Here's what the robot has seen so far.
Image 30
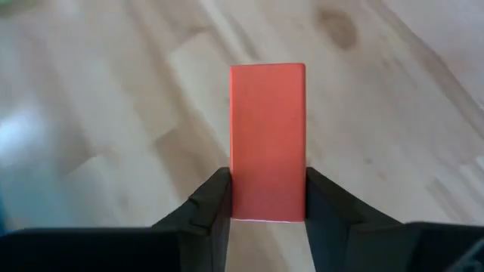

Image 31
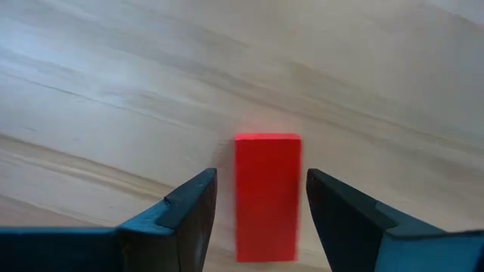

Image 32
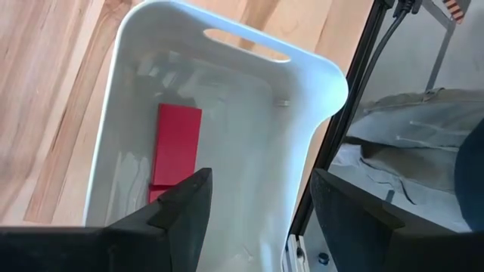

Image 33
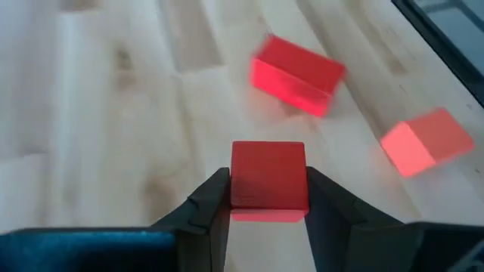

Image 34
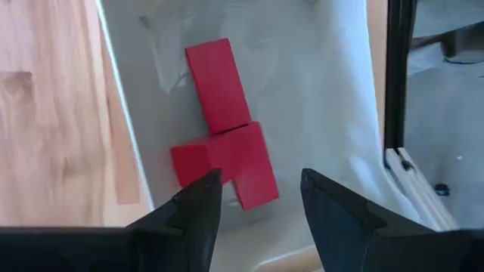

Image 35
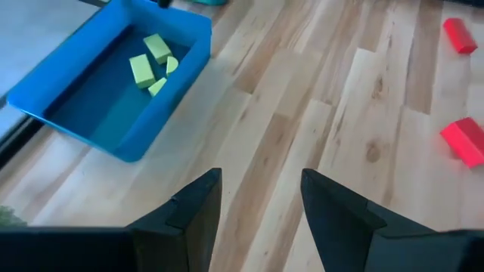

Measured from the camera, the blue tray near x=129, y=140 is 298 millimeters away.
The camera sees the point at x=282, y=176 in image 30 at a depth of 94 millimeters.
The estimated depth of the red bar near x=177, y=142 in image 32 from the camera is 187 millimeters.
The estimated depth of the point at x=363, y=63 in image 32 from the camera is 275 millimeters.
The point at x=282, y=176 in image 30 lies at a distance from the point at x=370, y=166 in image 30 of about 82 millimeters.
